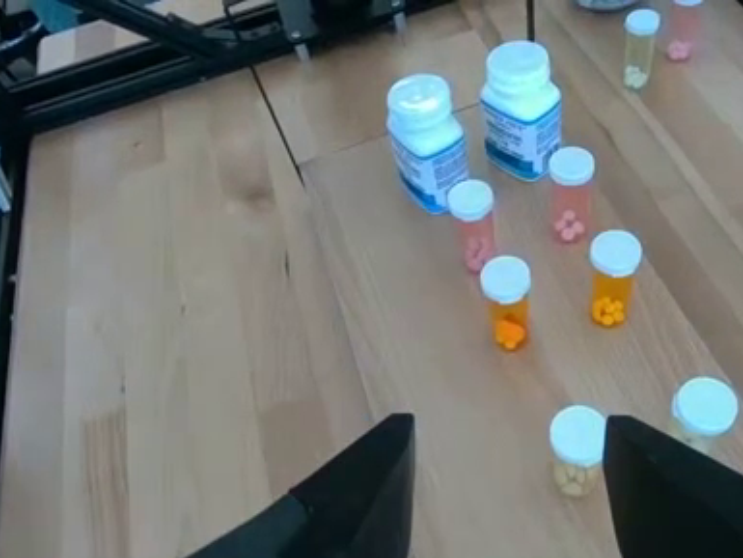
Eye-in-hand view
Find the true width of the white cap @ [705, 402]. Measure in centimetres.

Roughly 2.8 centimetres.

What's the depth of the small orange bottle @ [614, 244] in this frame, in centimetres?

Roughly 33.4 centimetres.

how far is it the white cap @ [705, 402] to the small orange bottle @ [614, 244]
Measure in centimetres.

Roughly 10.0 centimetres.

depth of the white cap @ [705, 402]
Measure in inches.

Roughly 11.1 inches.

